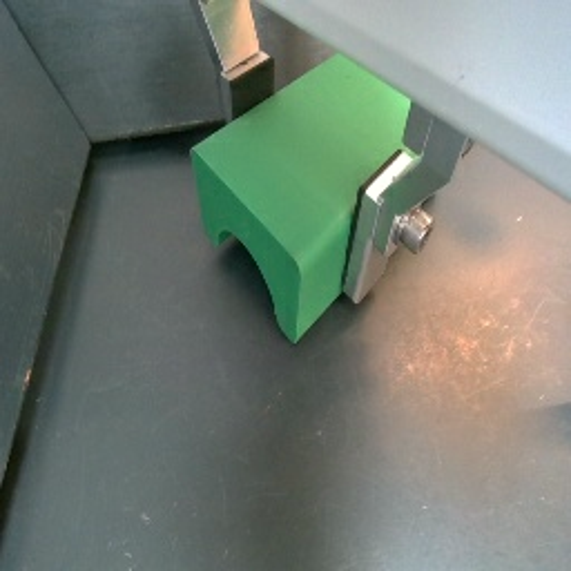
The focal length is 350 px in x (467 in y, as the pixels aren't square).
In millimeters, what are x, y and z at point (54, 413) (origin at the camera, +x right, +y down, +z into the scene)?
(-81, 34, 126)

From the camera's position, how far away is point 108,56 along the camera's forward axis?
0.18 m

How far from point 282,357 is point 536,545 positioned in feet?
0.29

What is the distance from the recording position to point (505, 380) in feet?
0.41

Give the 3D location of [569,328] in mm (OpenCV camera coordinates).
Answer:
(113, 12, 134)

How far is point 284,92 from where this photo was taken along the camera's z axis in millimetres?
151

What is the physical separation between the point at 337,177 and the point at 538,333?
9.0 centimetres

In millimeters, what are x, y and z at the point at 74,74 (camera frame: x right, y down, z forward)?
(-108, -85, 183)

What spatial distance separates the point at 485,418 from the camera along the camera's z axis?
0.391ft

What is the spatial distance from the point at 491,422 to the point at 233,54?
14.1 centimetres

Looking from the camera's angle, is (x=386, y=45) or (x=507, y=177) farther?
(x=507, y=177)

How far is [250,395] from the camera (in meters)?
0.13

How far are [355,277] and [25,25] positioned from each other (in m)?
0.19

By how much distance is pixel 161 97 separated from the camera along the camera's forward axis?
0.611 ft

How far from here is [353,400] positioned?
124 mm

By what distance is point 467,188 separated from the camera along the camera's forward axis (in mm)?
173

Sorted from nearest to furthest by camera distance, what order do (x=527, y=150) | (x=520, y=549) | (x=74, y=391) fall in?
(x=527, y=150), (x=520, y=549), (x=74, y=391)

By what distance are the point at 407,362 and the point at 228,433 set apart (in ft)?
0.22

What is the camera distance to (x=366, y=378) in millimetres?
128

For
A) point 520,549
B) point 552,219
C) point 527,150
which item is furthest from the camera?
point 552,219

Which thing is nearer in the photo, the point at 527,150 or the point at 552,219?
the point at 527,150

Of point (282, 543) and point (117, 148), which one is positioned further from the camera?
point (117, 148)

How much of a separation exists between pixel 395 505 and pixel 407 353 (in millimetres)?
42
